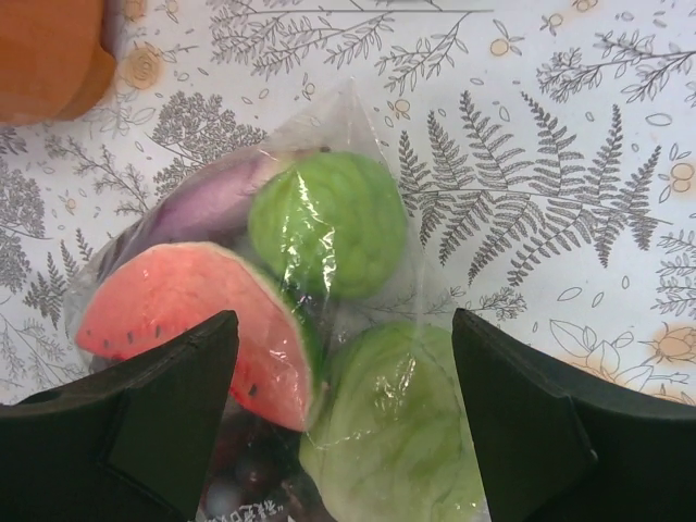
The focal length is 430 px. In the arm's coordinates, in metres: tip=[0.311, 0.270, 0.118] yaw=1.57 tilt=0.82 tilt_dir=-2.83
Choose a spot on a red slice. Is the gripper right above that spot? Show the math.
Red slice: pixel (172, 287)
Where the gripper would land: (403, 282)
Offset right in the picture ≈ -0.099 m
Offset up in the picture ≈ 0.003 m
Picture right, in the arm's axes = (cos(yaw), sin(yaw)) = (cos(1.57), sin(1.57)) = (0.001, 1.000)
Picture up, in the arm's axes = (-sin(yaw), cos(yaw)) = (-1.000, 0.001)
Move = offset right × picture right + offset up × picture up = -0.099 × (0.001, 1.000) + 0.003 × (-1.000, 0.001) = (-0.003, -0.099) m
Target = tip + move = (0.311, 0.270) + (-0.003, -0.099) = (0.308, 0.171) m
Length of the move = √((-0.003)² + (-0.099)²) = 0.099 m
Lined up (within 0.02 m)? 0.099 ≥ 0.02, so no
